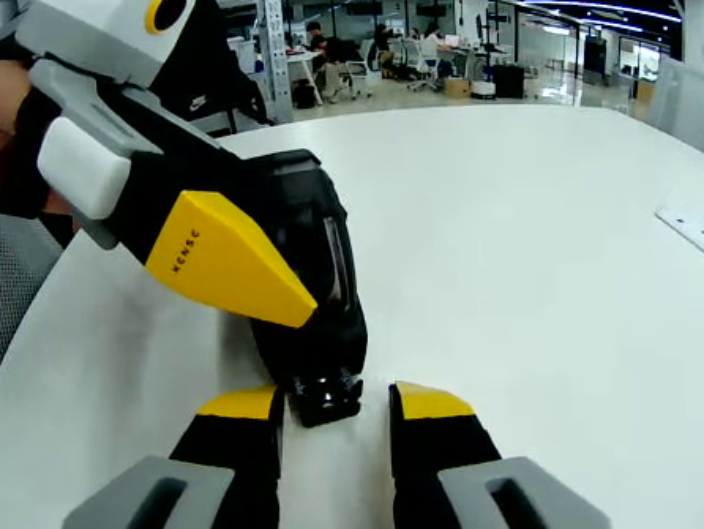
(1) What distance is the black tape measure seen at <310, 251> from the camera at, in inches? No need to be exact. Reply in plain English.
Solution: Its depth is about 4 inches.
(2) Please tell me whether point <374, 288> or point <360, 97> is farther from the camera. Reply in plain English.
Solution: My answer is point <360, 97>.
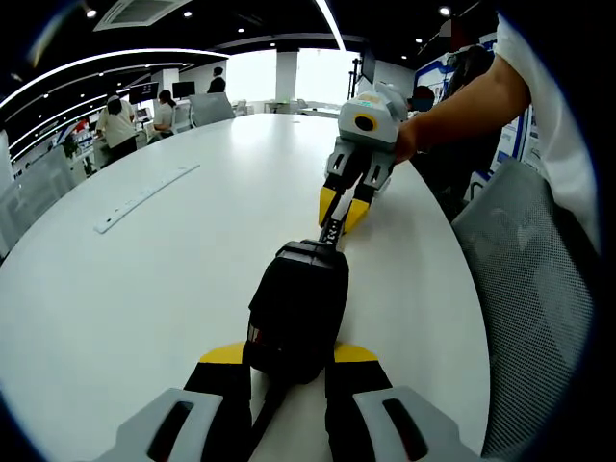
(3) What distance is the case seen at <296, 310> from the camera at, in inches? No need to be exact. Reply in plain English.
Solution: Its depth is about 3 inches.
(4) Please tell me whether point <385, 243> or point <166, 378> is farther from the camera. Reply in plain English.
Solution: My answer is point <385, 243>.
